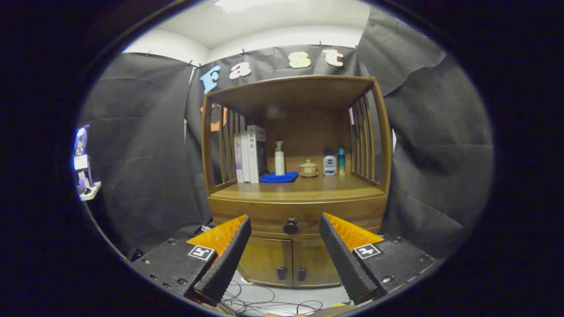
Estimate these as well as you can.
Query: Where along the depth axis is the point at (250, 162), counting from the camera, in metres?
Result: 0.571 m
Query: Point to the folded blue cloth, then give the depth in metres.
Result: (279, 177), 0.576 m
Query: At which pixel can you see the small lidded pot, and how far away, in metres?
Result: (308, 168), 0.621 m
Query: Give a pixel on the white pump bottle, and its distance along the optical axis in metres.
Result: (280, 159), 0.663 m
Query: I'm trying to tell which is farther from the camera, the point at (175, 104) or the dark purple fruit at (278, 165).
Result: I can't answer that: there isn't a dark purple fruit in the photo.
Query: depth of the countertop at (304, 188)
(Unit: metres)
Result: 0.464 m
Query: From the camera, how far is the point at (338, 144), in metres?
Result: 0.665 m
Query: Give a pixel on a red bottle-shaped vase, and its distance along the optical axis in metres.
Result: I'd need a view that shows the red bottle-shaped vase, and this one doesn't.
